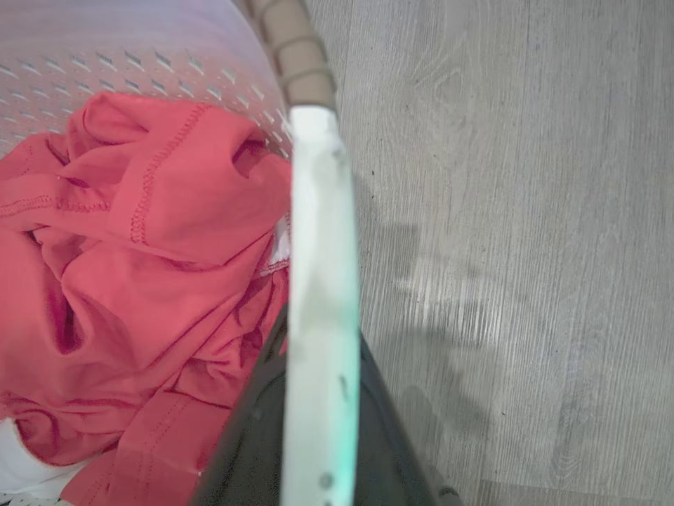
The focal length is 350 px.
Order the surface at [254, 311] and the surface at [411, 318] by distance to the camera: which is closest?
The surface at [254, 311]
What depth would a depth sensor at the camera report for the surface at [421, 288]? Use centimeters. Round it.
36 cm
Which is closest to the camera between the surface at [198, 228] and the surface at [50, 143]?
The surface at [198, 228]
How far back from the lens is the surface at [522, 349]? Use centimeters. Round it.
35 cm
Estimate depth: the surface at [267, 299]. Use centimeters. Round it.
17 cm
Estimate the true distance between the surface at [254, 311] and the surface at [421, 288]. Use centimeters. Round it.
23 cm
